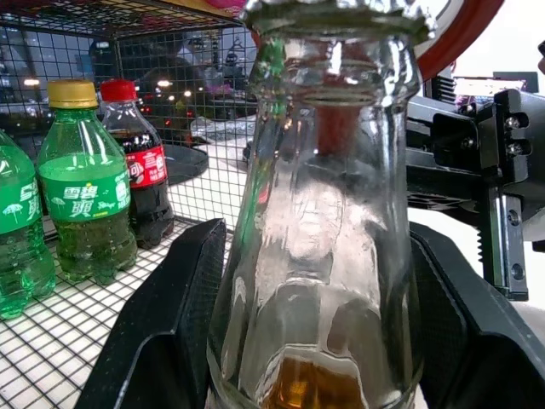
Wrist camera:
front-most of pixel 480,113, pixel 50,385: pixel 480,113
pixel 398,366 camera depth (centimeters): 6.7
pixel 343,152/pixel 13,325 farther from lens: pixel 13,325
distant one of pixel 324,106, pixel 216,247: pixel 216,247
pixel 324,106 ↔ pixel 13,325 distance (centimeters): 27.2
